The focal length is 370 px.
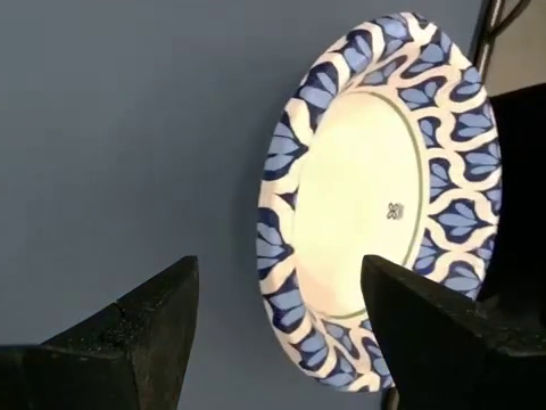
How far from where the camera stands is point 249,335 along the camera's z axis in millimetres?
192

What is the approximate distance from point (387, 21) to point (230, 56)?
70 mm

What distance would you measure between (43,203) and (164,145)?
52mm

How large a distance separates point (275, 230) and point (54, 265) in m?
0.084

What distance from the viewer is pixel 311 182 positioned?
19.4cm

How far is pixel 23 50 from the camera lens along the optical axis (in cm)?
11.7

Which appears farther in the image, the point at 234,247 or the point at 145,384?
the point at 234,247

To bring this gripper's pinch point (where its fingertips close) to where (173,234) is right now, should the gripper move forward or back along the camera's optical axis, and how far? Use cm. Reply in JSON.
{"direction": "forward", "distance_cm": 5.3}

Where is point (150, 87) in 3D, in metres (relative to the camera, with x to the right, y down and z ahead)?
(-0.050, -0.048, 0.147)

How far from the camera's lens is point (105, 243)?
143 millimetres

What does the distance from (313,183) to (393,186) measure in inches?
2.71

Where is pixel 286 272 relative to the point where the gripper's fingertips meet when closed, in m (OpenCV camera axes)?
(0.002, 0.006, 0.031)

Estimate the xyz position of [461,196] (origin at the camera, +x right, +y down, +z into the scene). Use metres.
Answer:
(0.120, -0.005, 0.243)

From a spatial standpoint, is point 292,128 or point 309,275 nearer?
point 292,128

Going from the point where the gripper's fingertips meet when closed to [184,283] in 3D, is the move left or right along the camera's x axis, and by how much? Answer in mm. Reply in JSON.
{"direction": "left", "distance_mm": 23}

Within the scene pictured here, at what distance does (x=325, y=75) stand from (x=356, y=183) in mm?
88

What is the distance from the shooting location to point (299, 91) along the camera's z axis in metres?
0.141

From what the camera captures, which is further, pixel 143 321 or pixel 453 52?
pixel 453 52

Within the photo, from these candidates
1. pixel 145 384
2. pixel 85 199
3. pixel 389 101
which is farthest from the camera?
pixel 389 101

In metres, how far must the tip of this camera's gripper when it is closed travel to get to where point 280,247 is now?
0.029

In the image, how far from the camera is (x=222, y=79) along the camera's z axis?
0.547 feet

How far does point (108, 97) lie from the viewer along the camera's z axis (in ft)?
0.448

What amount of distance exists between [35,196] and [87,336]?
89 mm

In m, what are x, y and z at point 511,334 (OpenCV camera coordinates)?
(0.040, 0.022, 0.064)

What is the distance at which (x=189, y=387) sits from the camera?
17.1 cm

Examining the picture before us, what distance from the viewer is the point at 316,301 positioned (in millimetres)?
200

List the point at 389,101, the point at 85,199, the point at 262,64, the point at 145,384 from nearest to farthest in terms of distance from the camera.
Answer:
the point at 145,384, the point at 85,199, the point at 262,64, the point at 389,101
